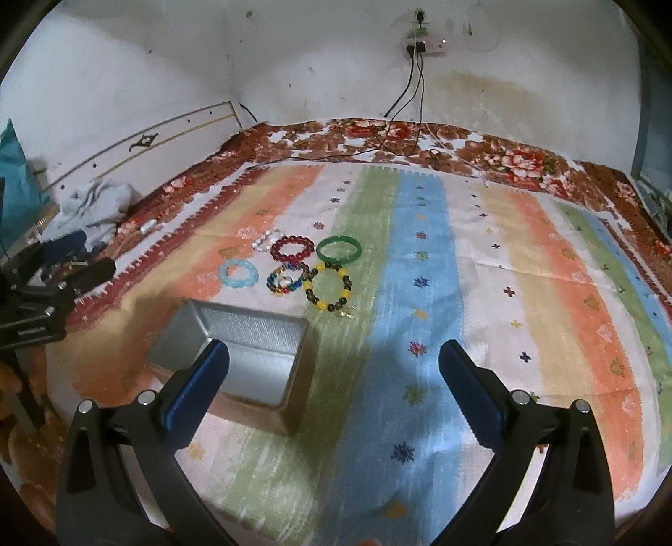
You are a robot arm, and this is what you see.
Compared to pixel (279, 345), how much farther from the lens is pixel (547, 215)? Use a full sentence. The range offset of pixel (547, 215) beyond pixel (279, 345) is 243 mm.
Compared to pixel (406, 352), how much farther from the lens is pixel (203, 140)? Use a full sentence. The range offset of pixel (203, 140) beyond pixel (406, 352) is 690 mm.
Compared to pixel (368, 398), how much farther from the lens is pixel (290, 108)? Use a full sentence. The range offset of pixel (290, 108) beyond pixel (368, 398) is 856 mm.
